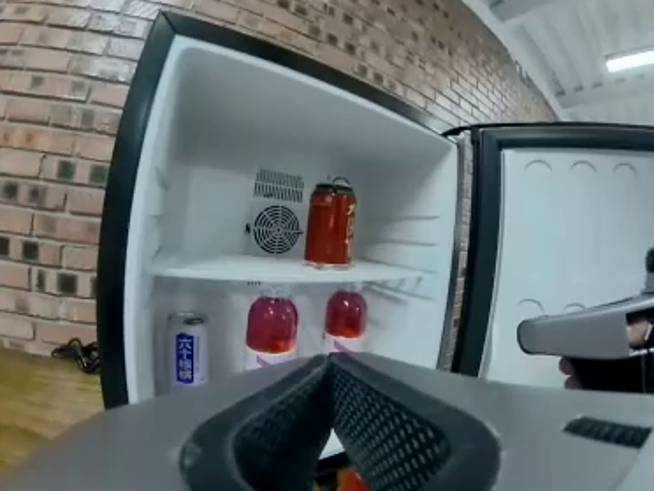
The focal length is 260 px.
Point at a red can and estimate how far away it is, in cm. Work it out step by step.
Pixel: (329, 236)
Endpoints: (309, 221), (354, 225)
Size in the image = √((354 − 309)² + (225 − 221)²) = 45 px
Physical size ≈ 6.1 cm
Depth = focal length × physical size ÷ size in the image = 260 × 6.1 ÷ 45 = 35.2 cm
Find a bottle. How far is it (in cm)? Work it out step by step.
Pixel: (271, 322)
Endpoints: (246, 328), (295, 330)
Size in the image = √((295 − 246)² + (330 − 328)²) = 49 px
Physical size ≈ 6.0 cm
Depth = focal length × physical size ÷ size in the image = 260 × 6.0 ÷ 49 = 31.8 cm
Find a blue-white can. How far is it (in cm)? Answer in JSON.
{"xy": [185, 326], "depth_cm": 26.6}
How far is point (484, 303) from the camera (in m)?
0.30
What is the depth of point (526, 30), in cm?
150.1
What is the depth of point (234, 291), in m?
0.41
